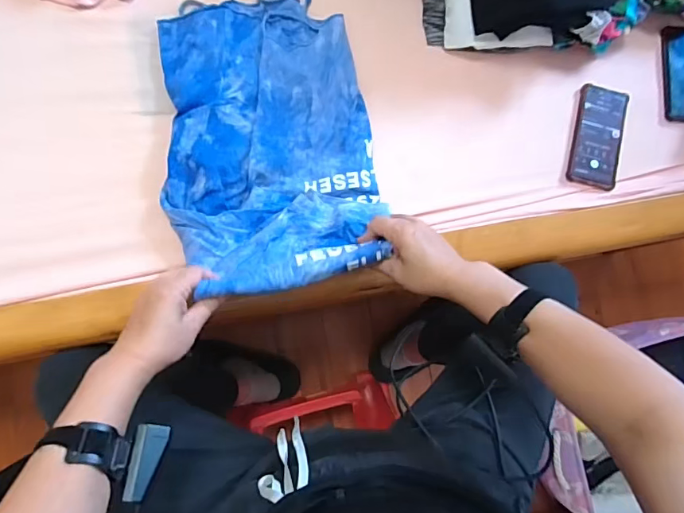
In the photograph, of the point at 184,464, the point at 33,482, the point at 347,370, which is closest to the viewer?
the point at 33,482

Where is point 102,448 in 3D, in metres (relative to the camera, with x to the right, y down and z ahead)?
(-0.211, 0.170, 0.404)

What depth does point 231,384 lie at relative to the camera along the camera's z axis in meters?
0.902

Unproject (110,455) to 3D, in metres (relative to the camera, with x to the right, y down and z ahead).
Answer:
(-0.207, 0.178, 0.409)

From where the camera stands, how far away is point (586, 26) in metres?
0.651

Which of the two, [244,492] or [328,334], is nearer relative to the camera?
[244,492]

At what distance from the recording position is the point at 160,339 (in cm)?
48.0

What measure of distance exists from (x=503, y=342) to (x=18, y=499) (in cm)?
44.6

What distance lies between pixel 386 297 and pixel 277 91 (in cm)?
61.4

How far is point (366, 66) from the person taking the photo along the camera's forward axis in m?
0.725

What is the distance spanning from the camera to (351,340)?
44.27 inches

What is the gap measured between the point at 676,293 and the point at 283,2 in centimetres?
125.1

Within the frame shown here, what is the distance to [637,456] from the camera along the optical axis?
0.350 meters

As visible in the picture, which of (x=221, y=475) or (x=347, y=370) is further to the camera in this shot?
(x=347, y=370)

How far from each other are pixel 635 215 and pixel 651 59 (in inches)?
10.72

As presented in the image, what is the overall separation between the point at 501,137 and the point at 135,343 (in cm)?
59.5

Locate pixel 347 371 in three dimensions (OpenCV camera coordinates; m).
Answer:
(0.015, 0.280, 1.112)

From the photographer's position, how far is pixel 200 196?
64.5cm

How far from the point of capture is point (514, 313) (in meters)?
0.450

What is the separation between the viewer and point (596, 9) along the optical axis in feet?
2.133

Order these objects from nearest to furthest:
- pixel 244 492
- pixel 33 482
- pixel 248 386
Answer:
pixel 33 482
pixel 244 492
pixel 248 386

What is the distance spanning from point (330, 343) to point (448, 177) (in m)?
0.568

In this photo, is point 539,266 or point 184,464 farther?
point 539,266
